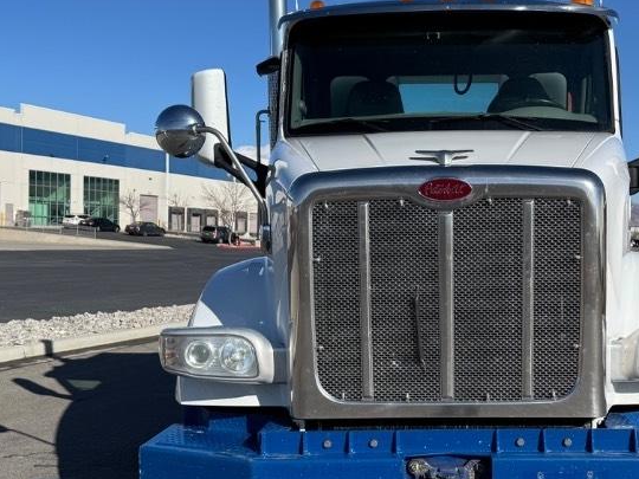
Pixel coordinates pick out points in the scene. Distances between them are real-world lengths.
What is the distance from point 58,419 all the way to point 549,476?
4.97 m

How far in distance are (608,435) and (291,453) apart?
1.22 m

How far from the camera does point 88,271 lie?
29102 mm

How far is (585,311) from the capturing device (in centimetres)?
323

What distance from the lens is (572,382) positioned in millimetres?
3258

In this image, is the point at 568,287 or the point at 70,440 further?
the point at 70,440

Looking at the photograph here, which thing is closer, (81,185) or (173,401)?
(173,401)

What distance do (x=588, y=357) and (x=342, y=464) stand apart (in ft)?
3.34

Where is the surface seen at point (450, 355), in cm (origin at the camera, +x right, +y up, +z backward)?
(50, -45, -330)

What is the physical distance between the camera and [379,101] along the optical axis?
4.49m

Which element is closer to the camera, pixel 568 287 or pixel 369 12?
pixel 568 287

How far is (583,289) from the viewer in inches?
126

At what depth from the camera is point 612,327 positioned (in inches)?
133

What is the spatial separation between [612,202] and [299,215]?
130cm

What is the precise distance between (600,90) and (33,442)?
457cm

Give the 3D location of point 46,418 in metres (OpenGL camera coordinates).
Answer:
(-2.16, -1.43, -7.15)

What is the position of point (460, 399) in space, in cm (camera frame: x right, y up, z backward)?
(55, -62, -332)

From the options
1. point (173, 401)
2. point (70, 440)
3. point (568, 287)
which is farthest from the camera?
point (173, 401)

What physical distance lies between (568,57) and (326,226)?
5.99 feet

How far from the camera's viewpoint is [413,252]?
10.8ft

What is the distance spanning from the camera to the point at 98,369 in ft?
31.7

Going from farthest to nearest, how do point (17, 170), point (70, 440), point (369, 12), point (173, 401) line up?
1. point (17, 170)
2. point (173, 401)
3. point (70, 440)
4. point (369, 12)

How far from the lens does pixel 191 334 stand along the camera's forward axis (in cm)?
368
